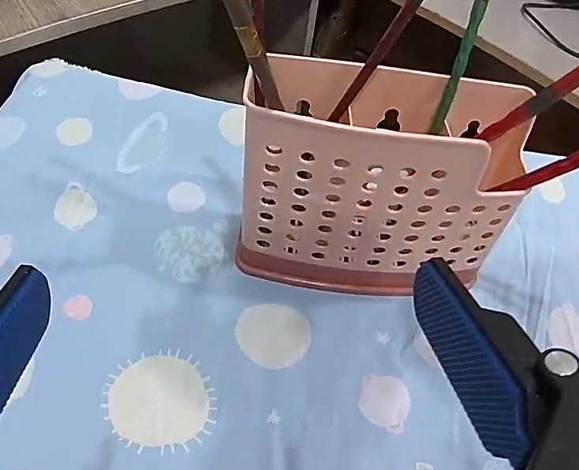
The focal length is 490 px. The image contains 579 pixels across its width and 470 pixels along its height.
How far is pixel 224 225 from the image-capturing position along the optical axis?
0.375 m

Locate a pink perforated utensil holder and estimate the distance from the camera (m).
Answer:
(374, 199), 0.281 m

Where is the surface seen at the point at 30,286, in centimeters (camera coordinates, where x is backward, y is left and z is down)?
(-9.5, 5.5, 1.3)

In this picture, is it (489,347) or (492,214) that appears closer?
(489,347)

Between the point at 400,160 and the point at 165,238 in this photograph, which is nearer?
the point at 400,160

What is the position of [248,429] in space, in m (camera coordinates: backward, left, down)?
(-0.278, 0.021, 0.119)

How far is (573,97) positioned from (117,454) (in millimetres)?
627

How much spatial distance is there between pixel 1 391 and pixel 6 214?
310 mm

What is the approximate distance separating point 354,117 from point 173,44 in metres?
0.855

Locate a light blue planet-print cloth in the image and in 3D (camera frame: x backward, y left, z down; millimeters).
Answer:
(165, 404), at (-279, 72, 106)

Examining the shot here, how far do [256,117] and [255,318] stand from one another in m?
0.143

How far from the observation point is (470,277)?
1.171ft

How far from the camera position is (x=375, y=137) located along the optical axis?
0.800 feet

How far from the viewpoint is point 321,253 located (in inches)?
13.10

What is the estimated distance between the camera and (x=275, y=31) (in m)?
0.865

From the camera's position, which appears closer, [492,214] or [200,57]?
[492,214]

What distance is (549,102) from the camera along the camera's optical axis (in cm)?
21.0

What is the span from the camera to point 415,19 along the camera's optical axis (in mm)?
789

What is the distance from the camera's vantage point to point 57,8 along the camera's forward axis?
18.15 inches
